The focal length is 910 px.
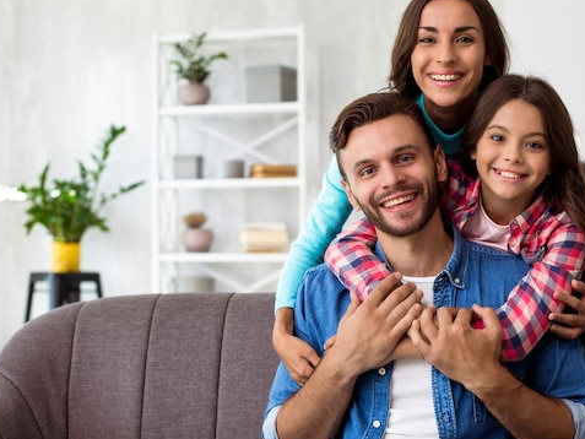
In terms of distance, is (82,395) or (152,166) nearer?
(82,395)

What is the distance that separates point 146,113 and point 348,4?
1350mm

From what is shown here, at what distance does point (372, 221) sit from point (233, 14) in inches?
150

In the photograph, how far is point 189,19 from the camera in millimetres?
5406

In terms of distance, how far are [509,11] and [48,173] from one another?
288cm

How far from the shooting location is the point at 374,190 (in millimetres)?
1752

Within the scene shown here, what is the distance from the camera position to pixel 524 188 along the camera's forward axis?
5.81 ft

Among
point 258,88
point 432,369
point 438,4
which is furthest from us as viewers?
point 258,88

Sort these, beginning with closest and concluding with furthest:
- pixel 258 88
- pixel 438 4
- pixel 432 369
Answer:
1. pixel 432 369
2. pixel 438 4
3. pixel 258 88

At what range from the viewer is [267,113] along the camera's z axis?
5208 millimetres

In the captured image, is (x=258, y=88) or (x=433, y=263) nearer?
(x=433, y=263)

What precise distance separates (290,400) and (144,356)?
1.47ft

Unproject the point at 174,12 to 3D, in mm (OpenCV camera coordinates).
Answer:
(-695, -1221, 5423)

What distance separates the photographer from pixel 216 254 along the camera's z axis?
5031 mm

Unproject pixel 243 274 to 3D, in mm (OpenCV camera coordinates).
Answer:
(-286, 318, 5337)

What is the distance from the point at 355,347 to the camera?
1.65m

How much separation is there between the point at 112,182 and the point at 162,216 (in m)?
0.41

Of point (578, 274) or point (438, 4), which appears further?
point (438, 4)

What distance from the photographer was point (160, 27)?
5447 millimetres

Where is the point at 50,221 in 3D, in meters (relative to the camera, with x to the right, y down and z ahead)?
(-1.31, 0.01, 4.98)

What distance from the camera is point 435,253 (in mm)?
1805

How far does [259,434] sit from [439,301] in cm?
49

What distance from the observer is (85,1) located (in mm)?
5569
